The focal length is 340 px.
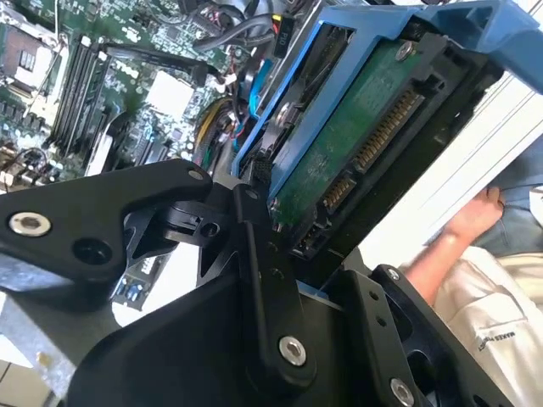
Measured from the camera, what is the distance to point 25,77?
1.283ft

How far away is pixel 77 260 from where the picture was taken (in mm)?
62

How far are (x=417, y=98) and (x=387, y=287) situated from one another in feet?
0.203

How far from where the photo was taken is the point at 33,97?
0.403 meters

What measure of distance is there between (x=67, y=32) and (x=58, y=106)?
0.086 meters

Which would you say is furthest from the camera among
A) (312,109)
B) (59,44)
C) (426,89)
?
(59,44)

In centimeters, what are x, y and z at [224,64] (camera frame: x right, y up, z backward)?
(-5.3, 16.1, -38.7)

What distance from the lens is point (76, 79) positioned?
15.26 inches

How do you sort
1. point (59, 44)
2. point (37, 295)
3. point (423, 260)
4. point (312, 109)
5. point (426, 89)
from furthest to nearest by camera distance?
point (423, 260) → point (59, 44) → point (312, 109) → point (426, 89) → point (37, 295)

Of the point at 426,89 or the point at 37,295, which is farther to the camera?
the point at 426,89

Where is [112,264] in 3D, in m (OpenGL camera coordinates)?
(-0.031, -0.012, -0.065)

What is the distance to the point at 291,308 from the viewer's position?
74 millimetres

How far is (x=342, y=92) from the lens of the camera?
111 mm

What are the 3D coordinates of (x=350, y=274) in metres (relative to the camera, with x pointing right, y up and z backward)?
(0.024, -0.022, -0.102)

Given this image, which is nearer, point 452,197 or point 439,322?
point 439,322

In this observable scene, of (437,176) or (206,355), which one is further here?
(437,176)

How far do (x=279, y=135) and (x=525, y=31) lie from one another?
0.094 m

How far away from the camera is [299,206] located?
113 mm

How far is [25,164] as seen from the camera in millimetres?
440

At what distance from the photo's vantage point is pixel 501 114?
0.436 metres

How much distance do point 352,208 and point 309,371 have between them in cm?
4.9

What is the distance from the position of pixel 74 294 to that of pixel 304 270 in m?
0.068

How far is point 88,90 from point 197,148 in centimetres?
15.5
